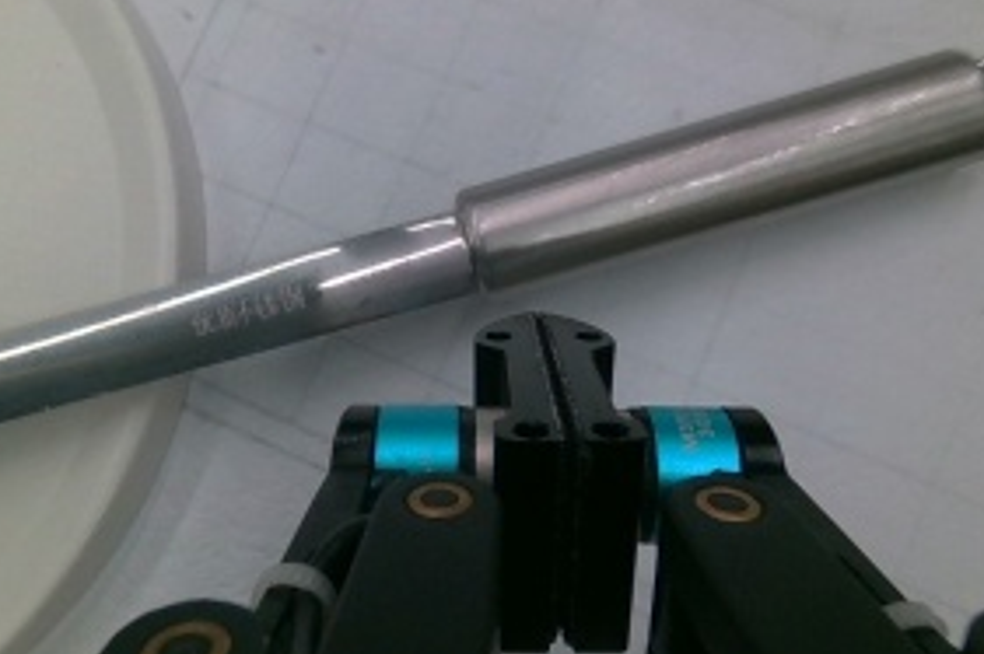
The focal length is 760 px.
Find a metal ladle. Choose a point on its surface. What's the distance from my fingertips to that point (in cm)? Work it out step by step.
Where the fingertips would meet: pixel (527, 392), depth: about 11.4 cm
Metal ladle: pixel (421, 267), depth: about 14.2 cm
Ahead = object depth - fingertip depth = 14.2 - 11.4 = 2.8 cm
Right of the fingertips: about -1.7 cm
Down from the fingertips: about -2.1 cm
Total distance = sqrt(ahead^2 + right^2 + down^2) = sqrt(2.8^2 + (-1.7)^2 + (-2.1)^2) = 3.9 cm
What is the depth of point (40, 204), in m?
0.157
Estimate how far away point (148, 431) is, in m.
0.152
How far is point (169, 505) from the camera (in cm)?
15.8
